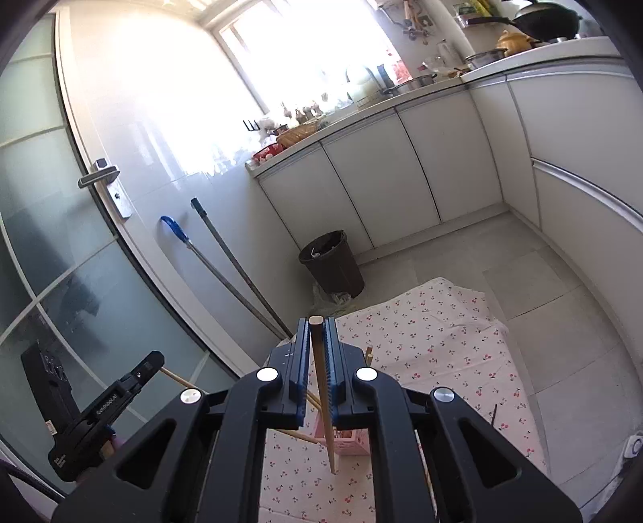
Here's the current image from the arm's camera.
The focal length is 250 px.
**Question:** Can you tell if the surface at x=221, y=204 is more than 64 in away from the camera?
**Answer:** no

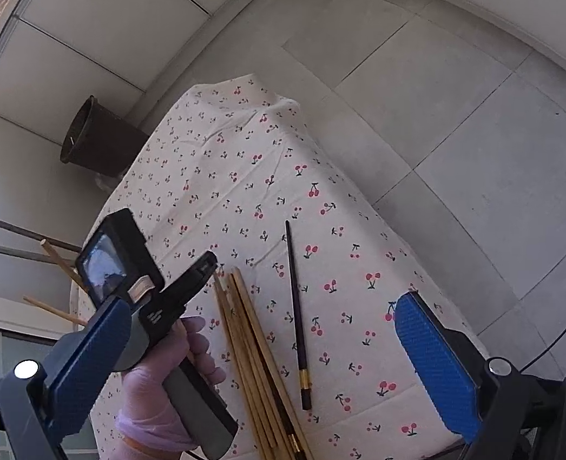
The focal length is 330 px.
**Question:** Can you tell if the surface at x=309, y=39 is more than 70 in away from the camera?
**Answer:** no

